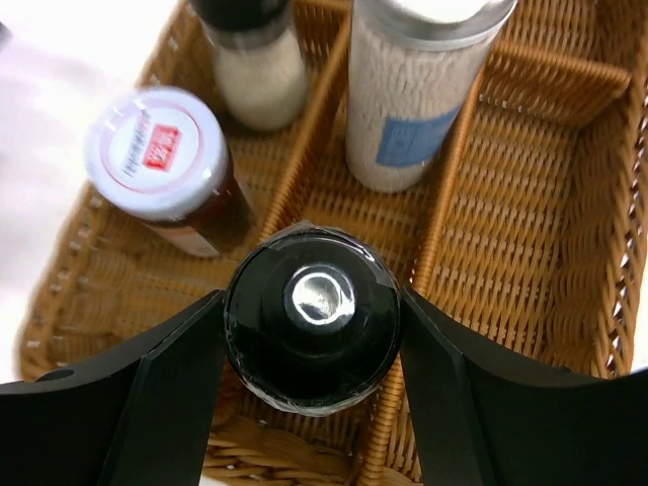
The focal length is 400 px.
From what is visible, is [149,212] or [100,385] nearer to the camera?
[100,385]

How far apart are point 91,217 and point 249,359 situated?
0.151m

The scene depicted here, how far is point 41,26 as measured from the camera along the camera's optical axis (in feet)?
1.061

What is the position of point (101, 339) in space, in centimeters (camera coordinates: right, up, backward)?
(-13.5, -5.6, -23.8)

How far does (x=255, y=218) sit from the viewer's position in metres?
0.267

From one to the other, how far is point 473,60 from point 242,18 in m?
0.106

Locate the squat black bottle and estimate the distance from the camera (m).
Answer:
[312, 316], 0.117 m

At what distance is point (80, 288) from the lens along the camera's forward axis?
8.56 inches

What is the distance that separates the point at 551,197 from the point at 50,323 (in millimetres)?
310

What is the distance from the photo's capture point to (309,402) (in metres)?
0.120

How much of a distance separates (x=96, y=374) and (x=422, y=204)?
22.6 centimetres

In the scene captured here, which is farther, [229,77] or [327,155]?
[327,155]

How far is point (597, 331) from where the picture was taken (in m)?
0.202

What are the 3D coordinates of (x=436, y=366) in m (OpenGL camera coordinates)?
(0.026, -0.028, -0.092)

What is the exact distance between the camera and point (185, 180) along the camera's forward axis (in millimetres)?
172

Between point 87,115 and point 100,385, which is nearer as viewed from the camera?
point 100,385

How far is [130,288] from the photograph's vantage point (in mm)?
256

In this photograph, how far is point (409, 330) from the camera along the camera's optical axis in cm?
12.1
